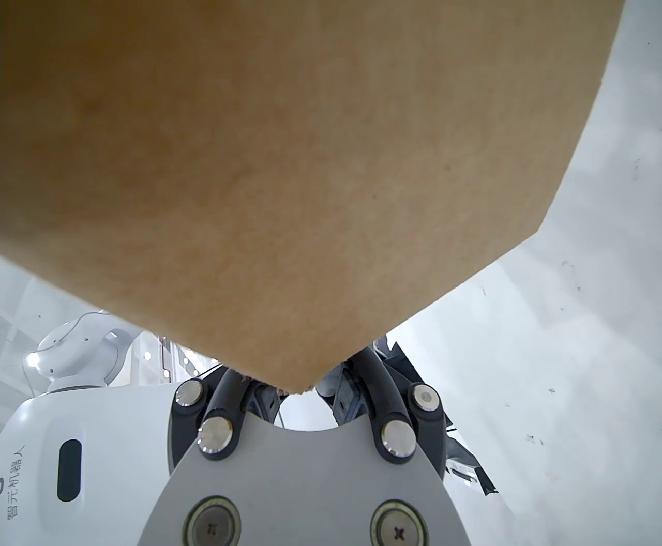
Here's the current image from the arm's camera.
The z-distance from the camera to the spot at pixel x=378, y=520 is forty-seven millimetres.
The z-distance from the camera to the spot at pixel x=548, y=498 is one hundred seventy-five millimetres.
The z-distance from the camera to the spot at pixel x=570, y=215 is one hundred twenty-seven millimetres.
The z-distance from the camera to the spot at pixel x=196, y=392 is seventy-five millimetres.
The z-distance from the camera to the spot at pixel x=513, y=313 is one hundred seventy-six millimetres.
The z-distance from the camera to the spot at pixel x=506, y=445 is two hundred eleven millimetres.
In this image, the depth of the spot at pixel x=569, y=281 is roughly one hundred thirty-six millimetres.
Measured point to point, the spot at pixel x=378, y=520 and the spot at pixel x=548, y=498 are two hundred fifty-nine millimetres apart.
